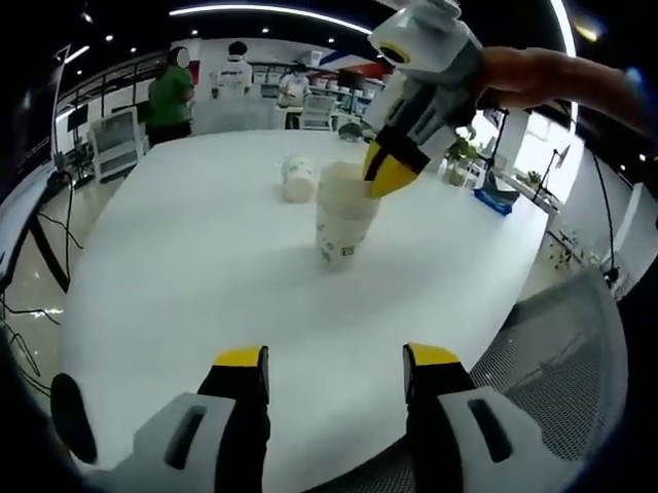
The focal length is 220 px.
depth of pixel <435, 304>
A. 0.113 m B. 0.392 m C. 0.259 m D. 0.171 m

C

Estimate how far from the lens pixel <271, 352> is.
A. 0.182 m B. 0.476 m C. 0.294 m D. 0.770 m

A

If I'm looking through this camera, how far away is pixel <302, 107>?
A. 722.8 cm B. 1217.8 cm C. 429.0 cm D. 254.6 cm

D

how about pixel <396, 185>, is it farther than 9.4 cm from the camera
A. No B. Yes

B

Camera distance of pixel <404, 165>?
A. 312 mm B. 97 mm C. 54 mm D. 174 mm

D

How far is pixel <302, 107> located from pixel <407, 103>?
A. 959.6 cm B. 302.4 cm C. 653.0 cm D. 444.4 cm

B

